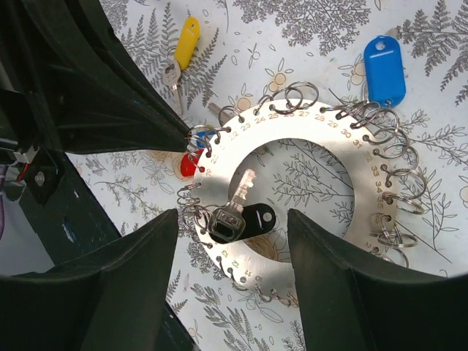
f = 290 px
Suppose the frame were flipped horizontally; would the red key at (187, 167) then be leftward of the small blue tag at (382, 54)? No
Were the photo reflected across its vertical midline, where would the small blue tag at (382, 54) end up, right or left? Left
